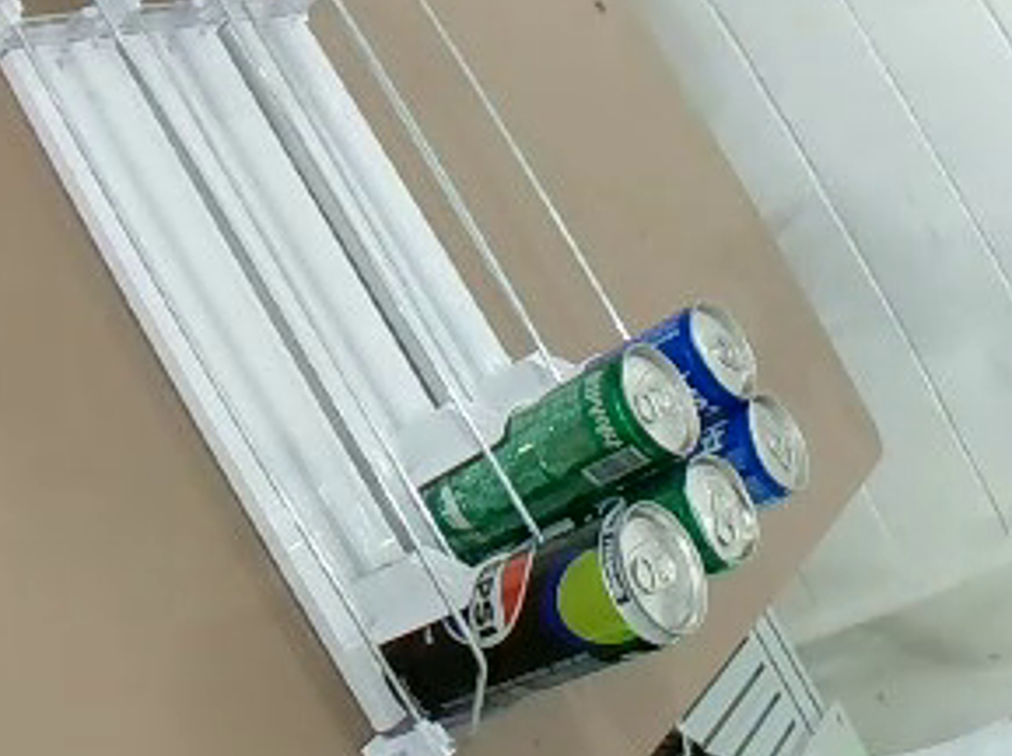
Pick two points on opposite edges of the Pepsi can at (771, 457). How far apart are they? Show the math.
Real size ≈ 4.7 cm
Edges: (730, 417), (800, 486)
Size in pixels = √((800 - 730)² + (486 - 417)²) = 98 px
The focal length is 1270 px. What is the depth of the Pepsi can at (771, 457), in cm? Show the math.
Depth = focal length × real size / size in pixels = 1270 × 4.7 / 98 = 60.9 cm
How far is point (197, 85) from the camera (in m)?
0.61
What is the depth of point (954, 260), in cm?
190.2
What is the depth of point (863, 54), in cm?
187.3
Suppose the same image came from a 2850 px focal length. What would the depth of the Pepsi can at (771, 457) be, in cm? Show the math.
Depth = focal length × real size / size in pixels = 2850 × 4.7 / 98 = 136.7 cm
